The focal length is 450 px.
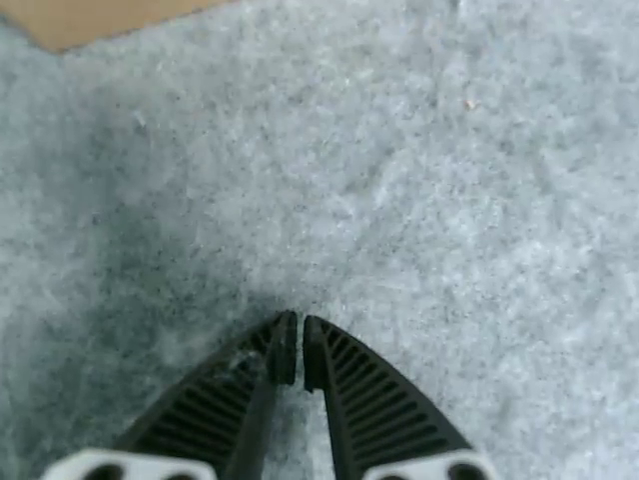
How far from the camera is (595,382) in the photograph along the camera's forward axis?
0.431ft

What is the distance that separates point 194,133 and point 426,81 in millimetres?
83

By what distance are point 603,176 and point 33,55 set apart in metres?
0.207

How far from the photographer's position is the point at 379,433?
8.5 cm

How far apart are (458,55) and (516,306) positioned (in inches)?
3.42

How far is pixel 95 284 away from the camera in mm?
148

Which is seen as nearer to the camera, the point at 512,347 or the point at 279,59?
the point at 512,347

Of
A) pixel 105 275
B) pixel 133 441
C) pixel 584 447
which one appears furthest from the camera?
pixel 105 275

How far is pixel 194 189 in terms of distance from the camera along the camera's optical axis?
0.501 ft

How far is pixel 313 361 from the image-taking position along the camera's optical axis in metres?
0.112

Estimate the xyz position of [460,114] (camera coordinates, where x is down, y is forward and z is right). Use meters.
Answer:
(-0.042, 0.151, 0.043)

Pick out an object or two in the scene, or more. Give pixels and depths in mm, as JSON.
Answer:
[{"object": "box", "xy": [90, 17], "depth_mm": 159}]

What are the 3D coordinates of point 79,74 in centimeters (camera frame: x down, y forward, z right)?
(-6.1, 16.6, -9.3)

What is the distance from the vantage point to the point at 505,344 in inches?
5.33

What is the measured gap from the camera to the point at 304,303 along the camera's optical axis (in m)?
0.142

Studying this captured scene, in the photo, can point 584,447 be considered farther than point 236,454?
Yes

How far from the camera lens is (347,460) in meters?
0.079

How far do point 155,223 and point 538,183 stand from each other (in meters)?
0.126
